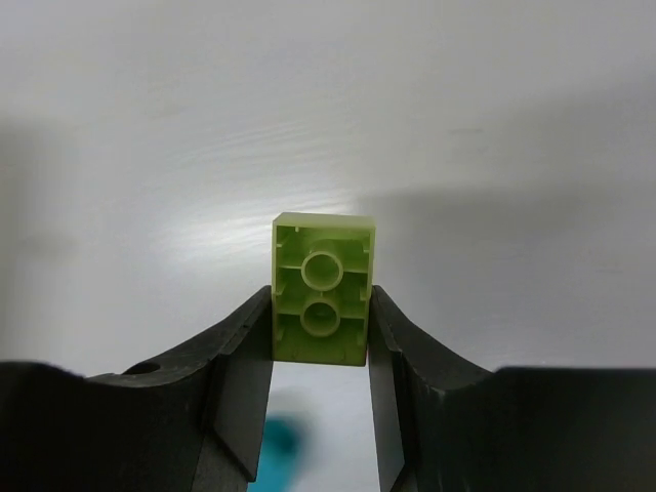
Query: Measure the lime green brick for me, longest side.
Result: 0.047 metres
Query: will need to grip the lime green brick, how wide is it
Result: 0.030 metres
